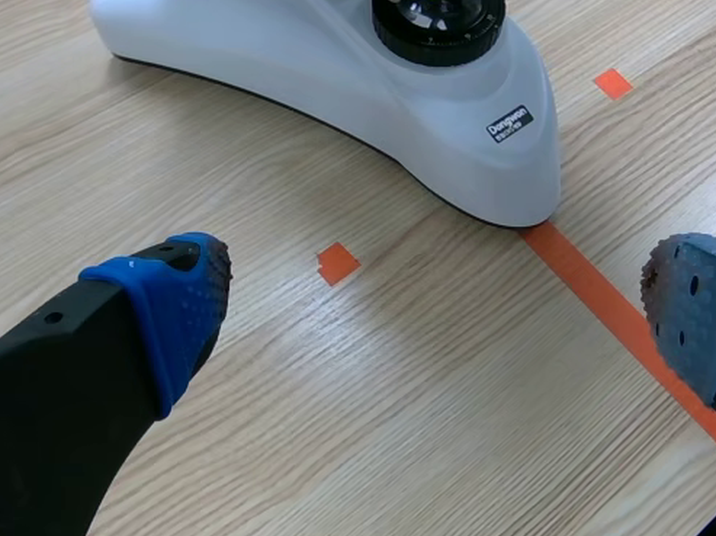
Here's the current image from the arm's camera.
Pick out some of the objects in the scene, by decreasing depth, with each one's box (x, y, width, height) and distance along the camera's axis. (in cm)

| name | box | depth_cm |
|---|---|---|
| orange tape | [594, 68, 39, 32] | 36.1 |
| orange tape | [318, 243, 42, 43] | 30.3 |

